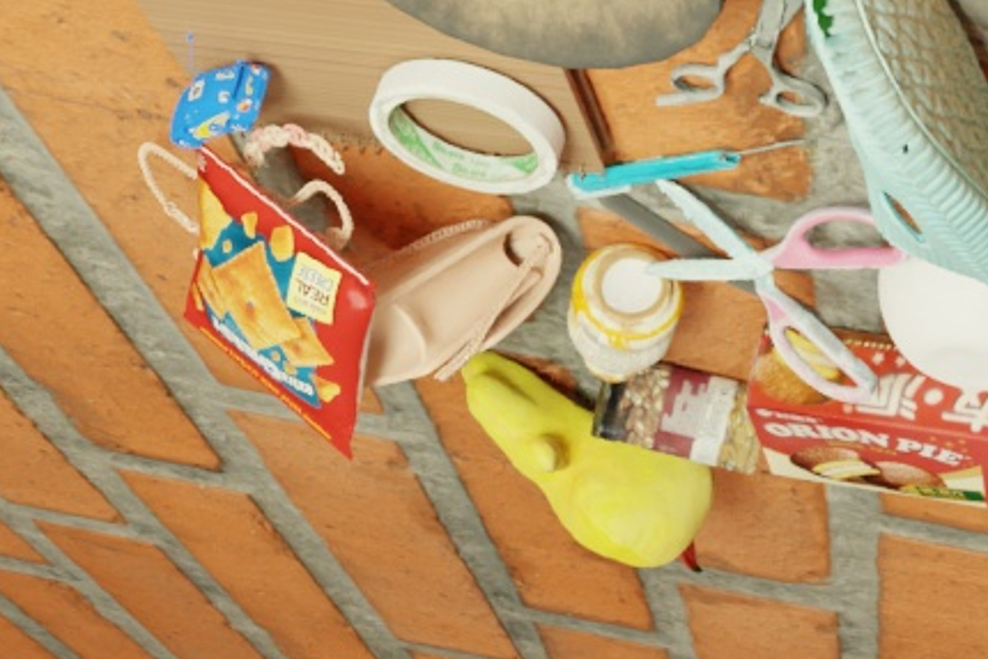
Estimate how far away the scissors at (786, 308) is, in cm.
110.8
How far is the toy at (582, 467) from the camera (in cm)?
137.2
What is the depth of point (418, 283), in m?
1.093
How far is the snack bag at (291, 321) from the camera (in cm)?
109.6
